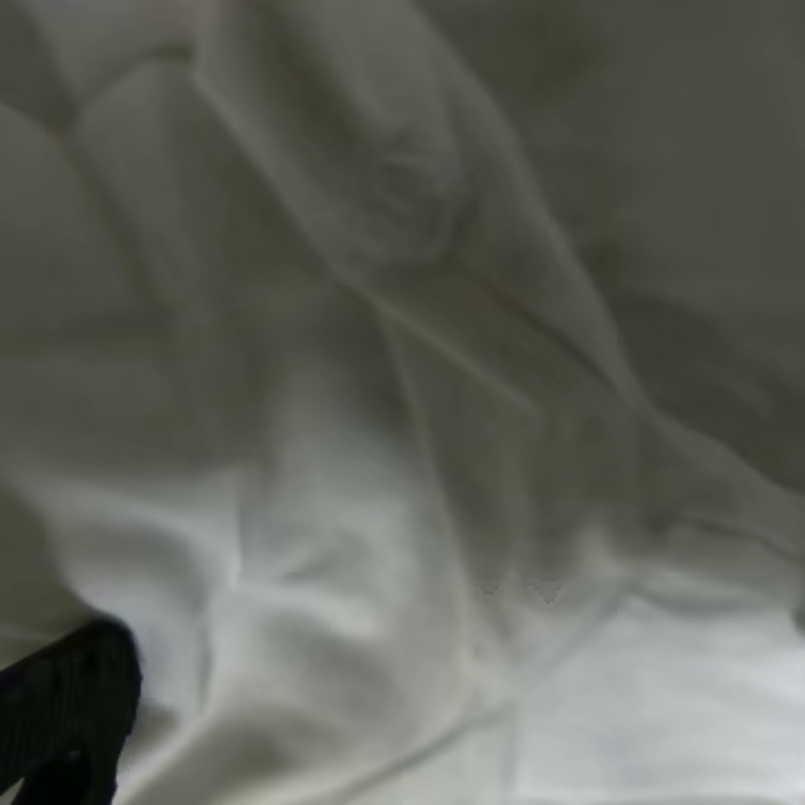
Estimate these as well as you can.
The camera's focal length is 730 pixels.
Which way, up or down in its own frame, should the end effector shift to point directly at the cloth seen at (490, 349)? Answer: Up.
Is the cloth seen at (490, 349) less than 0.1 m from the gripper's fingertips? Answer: Yep.
